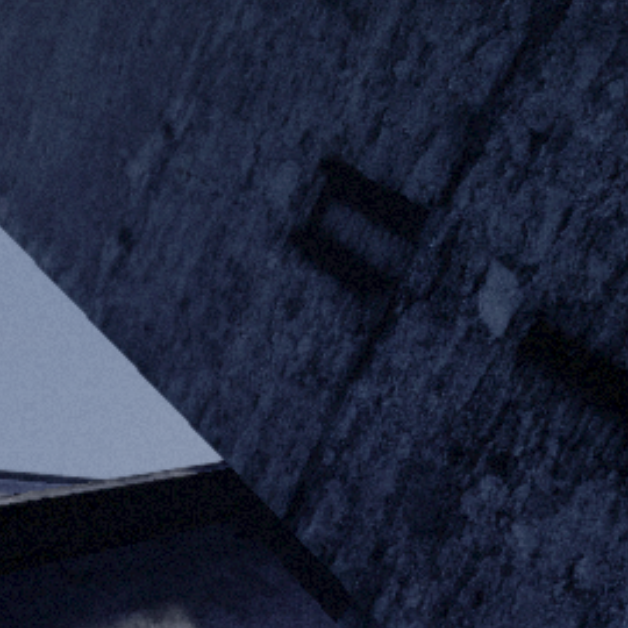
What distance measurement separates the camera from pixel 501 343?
145 inches

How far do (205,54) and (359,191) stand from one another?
5.96 feet

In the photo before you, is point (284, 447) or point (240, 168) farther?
point (240, 168)

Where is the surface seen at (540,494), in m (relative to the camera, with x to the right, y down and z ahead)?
(1.08, 0.83, 3.51)

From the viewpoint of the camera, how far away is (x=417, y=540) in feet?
12.9

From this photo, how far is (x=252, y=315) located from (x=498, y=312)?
1.73 m

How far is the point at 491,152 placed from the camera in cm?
375

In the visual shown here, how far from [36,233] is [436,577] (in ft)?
14.8

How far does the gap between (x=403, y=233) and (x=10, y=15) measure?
5143mm

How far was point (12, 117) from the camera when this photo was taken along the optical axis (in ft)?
22.8

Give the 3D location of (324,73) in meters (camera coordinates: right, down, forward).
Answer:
(0.08, -1.51, 4.53)

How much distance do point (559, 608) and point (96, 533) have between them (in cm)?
271

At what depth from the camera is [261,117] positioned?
486 cm

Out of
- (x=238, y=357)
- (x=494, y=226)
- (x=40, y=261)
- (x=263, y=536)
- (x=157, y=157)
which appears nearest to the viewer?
(x=494, y=226)

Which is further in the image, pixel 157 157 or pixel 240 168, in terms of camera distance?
pixel 157 157

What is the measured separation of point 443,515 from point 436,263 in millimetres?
1294

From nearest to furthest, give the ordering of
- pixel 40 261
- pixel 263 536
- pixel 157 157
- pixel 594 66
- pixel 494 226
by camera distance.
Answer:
pixel 594 66
pixel 494 226
pixel 157 157
pixel 263 536
pixel 40 261

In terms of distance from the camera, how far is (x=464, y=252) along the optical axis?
383 centimetres

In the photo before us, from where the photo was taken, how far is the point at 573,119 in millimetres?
3465

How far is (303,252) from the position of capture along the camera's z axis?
4.56 m

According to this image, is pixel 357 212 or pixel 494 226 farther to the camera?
pixel 357 212

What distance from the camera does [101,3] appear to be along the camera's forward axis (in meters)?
6.16

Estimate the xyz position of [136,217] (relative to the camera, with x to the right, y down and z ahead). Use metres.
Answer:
(-1.31, -0.75, 5.67)
